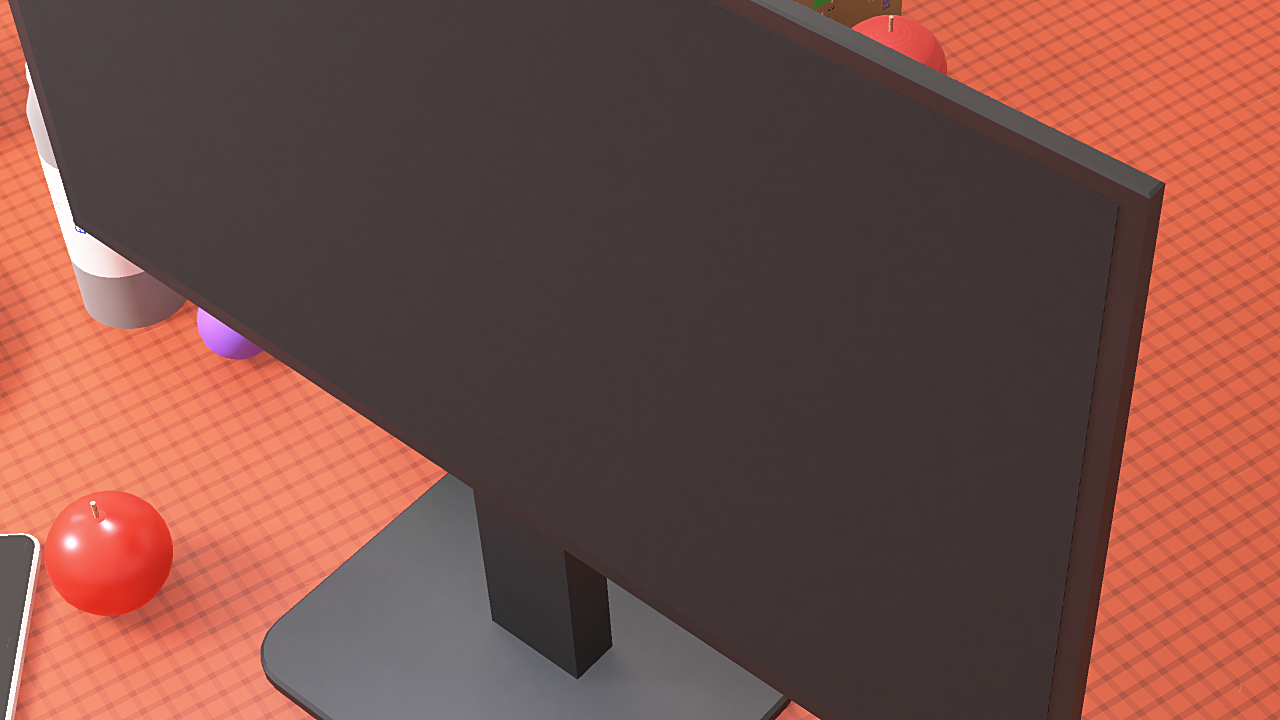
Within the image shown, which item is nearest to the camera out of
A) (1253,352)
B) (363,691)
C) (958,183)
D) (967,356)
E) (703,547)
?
(958,183)

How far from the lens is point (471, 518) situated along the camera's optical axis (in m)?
1.210

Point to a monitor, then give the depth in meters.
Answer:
(643, 341), 0.898 meters

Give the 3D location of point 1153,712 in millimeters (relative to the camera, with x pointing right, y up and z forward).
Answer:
(238, -163, 1127)

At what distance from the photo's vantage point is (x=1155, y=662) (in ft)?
3.759

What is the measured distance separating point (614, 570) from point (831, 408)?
0.703ft

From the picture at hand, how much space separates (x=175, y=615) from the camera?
119.0cm

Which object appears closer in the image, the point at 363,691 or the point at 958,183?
the point at 958,183

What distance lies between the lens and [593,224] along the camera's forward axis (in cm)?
87.2

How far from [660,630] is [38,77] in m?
0.389

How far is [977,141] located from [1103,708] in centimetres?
49.5

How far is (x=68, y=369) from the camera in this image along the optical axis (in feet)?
4.282

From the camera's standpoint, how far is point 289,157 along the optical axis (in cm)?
100.0

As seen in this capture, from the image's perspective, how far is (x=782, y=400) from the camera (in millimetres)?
858

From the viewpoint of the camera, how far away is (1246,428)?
1.241 meters

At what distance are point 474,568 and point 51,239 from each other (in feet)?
1.168

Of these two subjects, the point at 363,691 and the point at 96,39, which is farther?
the point at 363,691

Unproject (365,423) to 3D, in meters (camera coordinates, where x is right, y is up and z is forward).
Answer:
(-0.143, -0.033, 1.270)
